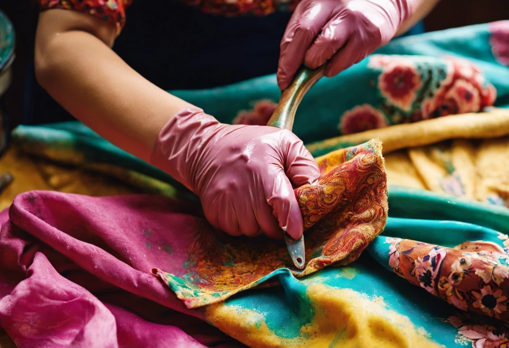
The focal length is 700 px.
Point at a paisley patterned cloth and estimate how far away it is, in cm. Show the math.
Location: (323, 226)
Edges: (177, 295), (384, 181)
Size in pixels = √((384 − 177)² + (295 − 181)²) = 236 px
Real size ≈ 23.4 cm
Depth = focal length × real size / size in pixels = 700 × 23.4 / 236 = 69.4 cm
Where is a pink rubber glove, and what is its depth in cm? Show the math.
Location: (237, 172)
Edges: (159, 133), (299, 209)
Size in pixels = √((299 − 159)² + (209 − 133)²) = 159 px
Real size ≈ 16.4 cm
Depth = focal length × real size / size in pixels = 700 × 16.4 / 159 = 72.2 cm
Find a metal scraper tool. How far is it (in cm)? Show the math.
Location: (286, 122)
Edges: (294, 264), (302, 67)
Size in pixels = √((302 − 294)² + (264 − 67)²) = 197 px
Real size ≈ 21.7 cm
Depth = focal length × real size / size in pixels = 700 × 21.7 / 197 = 77.1 cm
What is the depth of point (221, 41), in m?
0.950
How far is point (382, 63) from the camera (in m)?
0.873
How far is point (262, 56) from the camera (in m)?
0.957
